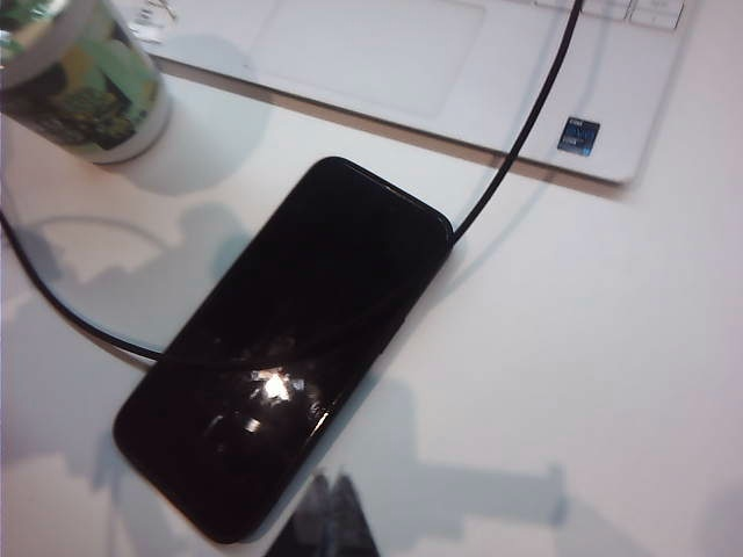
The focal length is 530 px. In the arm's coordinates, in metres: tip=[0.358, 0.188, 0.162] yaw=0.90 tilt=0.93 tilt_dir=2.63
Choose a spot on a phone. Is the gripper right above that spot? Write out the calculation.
Phone: at (316, 296)
Spot straight below the gripper: (422, 481)
Error right in the picture ≈ -0.044 m
Error up in the picture ≈ 0.075 m
Picture right, in the arm's axes = (cos(yaw), sin(yaw)) = (cos(0.90), sin(0.90)) = (0.622, 0.783)
Picture up, in the arm's axes = (-sin(yaw), cos(yaw)) = (-0.783, 0.622)
Move = error right × picture right + error up × picture up = -0.044 × (0.622, 0.783) + 0.075 × (-0.783, 0.622) = (-0.086, 0.012) m
Target = tip + move = (0.358, 0.188) + (-0.086, 0.012) = (0.272, 0.200) m
Distance to move = √((-0.086)² + 0.012²) = 0.087 m
Lined up (within 0.02 m)? 0.087 ≥ 0.02, so no
